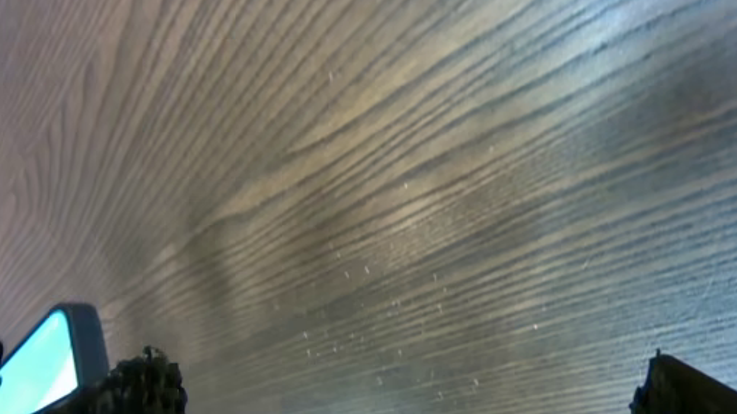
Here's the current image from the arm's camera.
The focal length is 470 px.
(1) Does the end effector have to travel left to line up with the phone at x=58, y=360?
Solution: yes
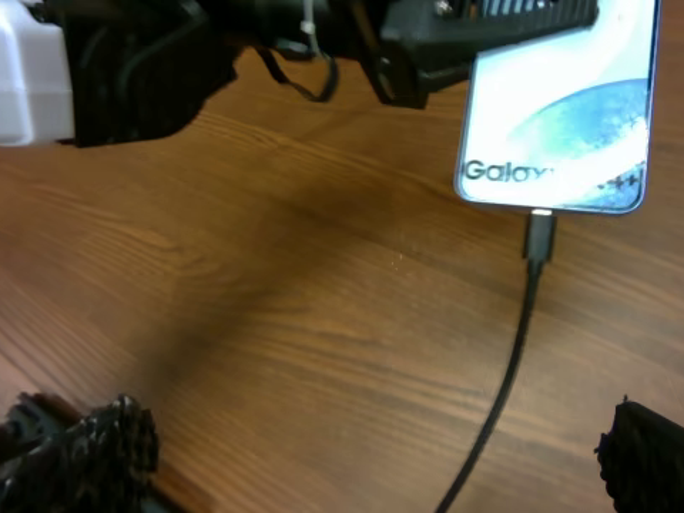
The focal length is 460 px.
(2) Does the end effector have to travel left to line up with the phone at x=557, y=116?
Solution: no
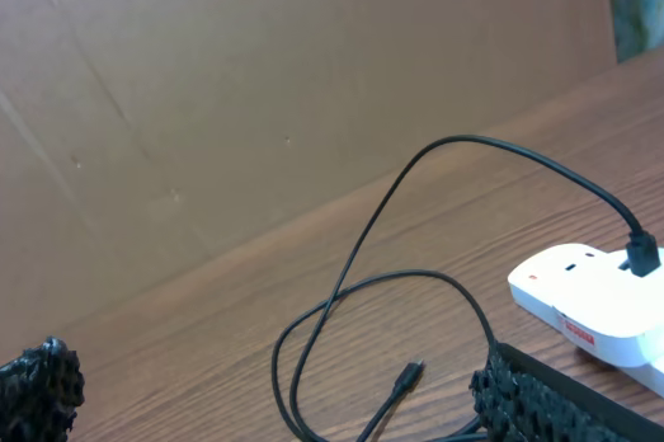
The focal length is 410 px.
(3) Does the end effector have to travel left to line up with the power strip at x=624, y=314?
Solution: no
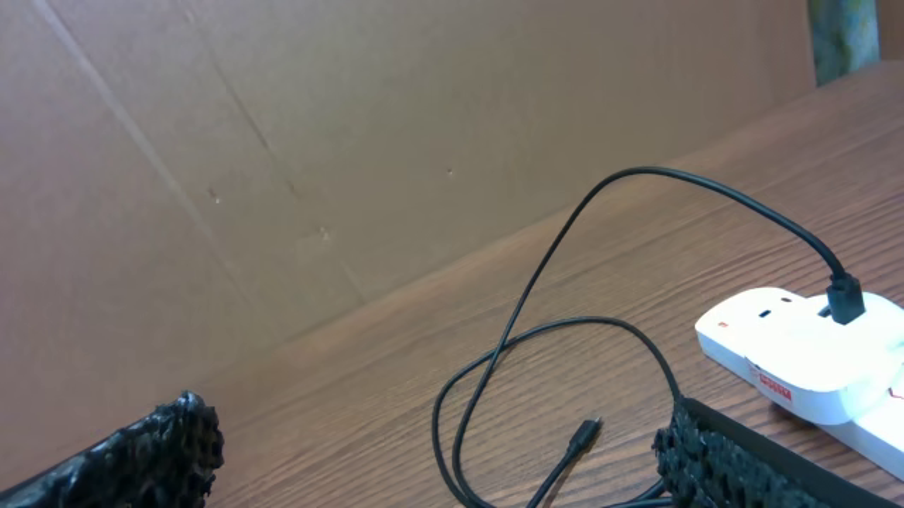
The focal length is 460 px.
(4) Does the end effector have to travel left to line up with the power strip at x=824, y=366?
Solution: no
